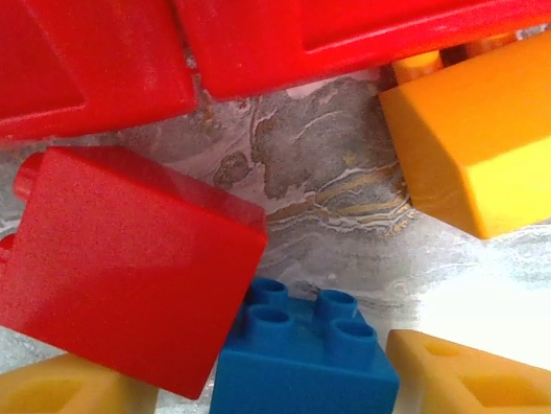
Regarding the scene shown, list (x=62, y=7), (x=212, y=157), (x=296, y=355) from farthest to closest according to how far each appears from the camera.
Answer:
(x=212, y=157) > (x=296, y=355) > (x=62, y=7)

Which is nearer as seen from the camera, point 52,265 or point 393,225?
point 52,265

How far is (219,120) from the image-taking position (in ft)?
0.31

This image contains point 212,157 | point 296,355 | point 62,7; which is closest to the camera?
point 62,7

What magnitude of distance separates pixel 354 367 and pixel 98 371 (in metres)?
0.04

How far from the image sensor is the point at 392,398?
7.1 cm

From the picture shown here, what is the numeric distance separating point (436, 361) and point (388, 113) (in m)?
0.05

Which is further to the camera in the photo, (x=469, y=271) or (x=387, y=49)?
(x=469, y=271)

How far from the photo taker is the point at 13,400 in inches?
2.49

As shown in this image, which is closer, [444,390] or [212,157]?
[444,390]

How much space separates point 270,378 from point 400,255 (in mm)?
47

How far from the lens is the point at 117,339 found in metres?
0.07

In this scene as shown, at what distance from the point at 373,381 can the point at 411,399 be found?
1.2cm

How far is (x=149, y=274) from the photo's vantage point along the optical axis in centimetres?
6.7

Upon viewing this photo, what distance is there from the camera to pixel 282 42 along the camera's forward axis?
5.4 centimetres

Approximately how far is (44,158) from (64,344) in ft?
0.10

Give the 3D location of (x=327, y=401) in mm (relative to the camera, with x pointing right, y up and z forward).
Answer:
(9, -33, 70)

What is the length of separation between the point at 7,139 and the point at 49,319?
0.097 ft

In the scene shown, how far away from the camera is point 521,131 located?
68 mm

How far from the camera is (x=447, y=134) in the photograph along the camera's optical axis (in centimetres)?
7.2

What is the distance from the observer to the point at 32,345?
10.1 cm

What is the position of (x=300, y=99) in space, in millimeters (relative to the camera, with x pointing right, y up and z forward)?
(6, 25, 94)

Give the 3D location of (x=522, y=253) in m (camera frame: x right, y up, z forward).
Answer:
(0.061, -0.011, 0.102)
